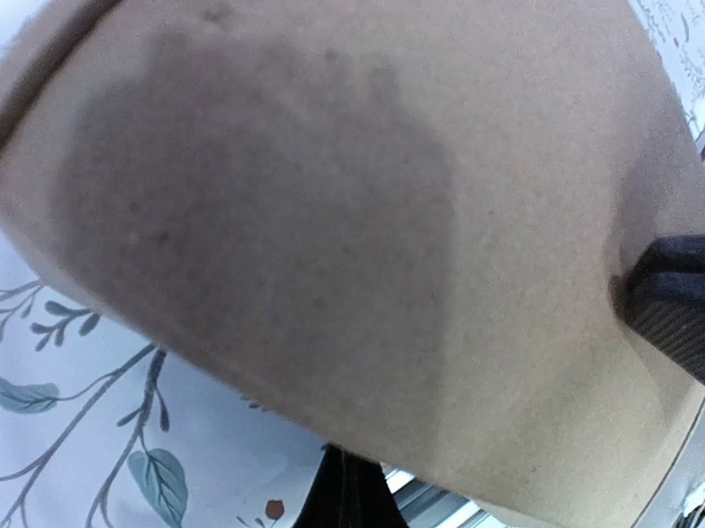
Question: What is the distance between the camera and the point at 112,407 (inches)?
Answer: ~2.9 inches

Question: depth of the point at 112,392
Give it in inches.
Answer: ~2.9 inches

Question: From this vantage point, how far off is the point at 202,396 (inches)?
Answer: ~3.2 inches

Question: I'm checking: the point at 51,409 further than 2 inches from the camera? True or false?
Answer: true

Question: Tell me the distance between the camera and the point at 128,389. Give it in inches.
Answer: ~2.9 inches

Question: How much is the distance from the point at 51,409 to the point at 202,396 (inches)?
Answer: ~1.6 inches

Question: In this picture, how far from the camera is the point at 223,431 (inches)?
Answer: ~3.3 inches

